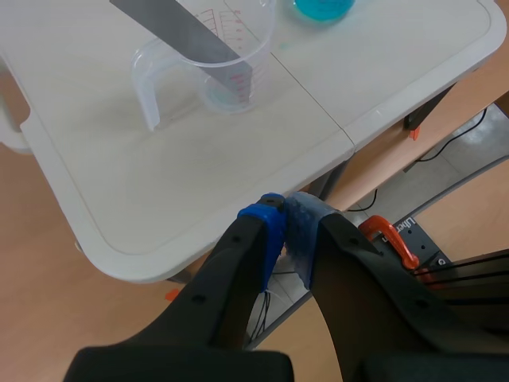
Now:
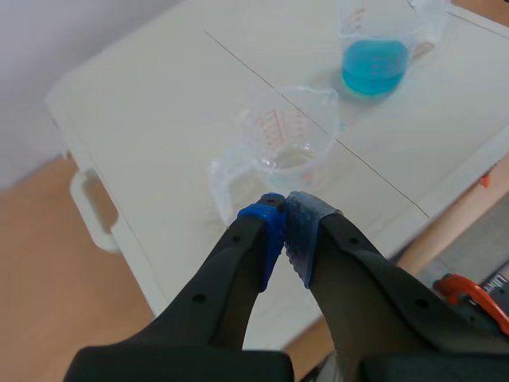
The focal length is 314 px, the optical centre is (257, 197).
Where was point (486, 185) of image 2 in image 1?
[414, 138]
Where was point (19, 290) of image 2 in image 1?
out of view
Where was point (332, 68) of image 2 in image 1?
out of view
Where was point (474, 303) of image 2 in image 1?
[385, 240]
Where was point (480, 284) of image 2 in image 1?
[394, 224]
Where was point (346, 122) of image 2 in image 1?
[290, 43]
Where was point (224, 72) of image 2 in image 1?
out of view
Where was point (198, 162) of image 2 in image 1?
[128, 66]
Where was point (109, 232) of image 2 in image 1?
[19, 130]
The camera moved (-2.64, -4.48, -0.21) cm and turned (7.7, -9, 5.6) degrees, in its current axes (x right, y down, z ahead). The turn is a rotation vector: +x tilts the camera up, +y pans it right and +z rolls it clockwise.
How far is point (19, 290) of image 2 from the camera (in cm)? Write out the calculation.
In image 1: out of view, so can't triangulate
Depth by eye: about 61.7 cm
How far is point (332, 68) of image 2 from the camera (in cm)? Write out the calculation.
In image 1: out of view, so can't triangulate
Depth by eye: about 42.5 cm
